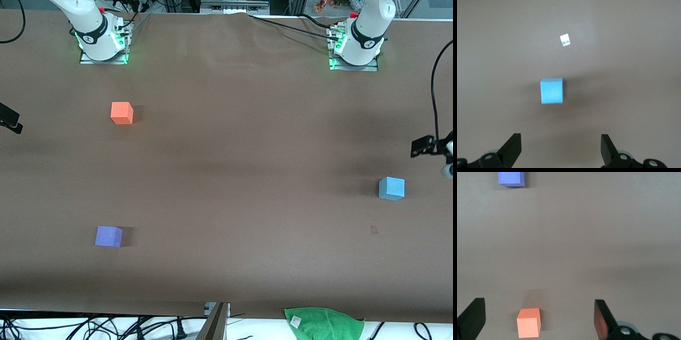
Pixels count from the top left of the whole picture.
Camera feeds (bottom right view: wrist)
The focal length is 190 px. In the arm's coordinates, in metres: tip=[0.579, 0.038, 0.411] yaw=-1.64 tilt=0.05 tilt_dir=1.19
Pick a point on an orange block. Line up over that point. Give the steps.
Orange block: pixel (529, 323)
Where the gripper would land: (555, 240)
Gap right in the picture: about -0.081 m
Gap up in the picture: about -0.240 m
Picture right, in the arm's axes = (cos(yaw), sin(yaw)) = (cos(-1.64), sin(-1.64)) = (-0.069, -0.998)
Picture up, in the arm's axes = (-sin(yaw), cos(yaw)) = (0.998, -0.069)
Move = gap right * picture right + gap up * picture up = -0.081 * (-0.069, -0.998) + (-0.240) * (0.998, -0.069) = (-0.234, 0.097) m
Target = tip + move = (0.579, 0.038) + (-0.234, 0.097) = (0.345, 0.135) m
Distance to move = sqrt((-0.234)^2 + 0.097^2) = 0.253 m
Lined up before the move (within 0.02 m)? 0.253 >= 0.02, so no
